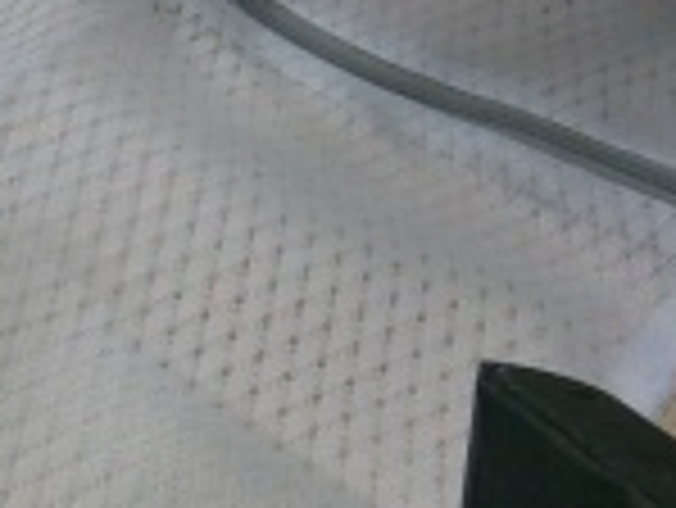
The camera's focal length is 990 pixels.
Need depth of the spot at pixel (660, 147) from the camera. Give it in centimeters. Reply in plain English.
Seen from the camera, the spot at pixel (660, 147) lies at a depth of 26.2 centimeters.
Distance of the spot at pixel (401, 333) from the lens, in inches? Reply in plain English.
Seen from the camera, the spot at pixel (401, 333) lies at a depth of 8.4 inches.
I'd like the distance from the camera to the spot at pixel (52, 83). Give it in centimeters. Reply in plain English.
The spot at pixel (52, 83) lies at roughly 24.0 centimeters from the camera.
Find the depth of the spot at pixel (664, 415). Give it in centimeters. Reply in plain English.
From where the picture was taken, the spot at pixel (664, 415) is about 21.6 centimeters away.
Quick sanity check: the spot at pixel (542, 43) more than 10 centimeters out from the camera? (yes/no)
Yes.
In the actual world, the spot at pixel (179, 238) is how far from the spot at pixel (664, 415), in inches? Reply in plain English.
The 3D distance between the spot at pixel (179, 238) and the spot at pixel (664, 415) comes to 4.1 inches.
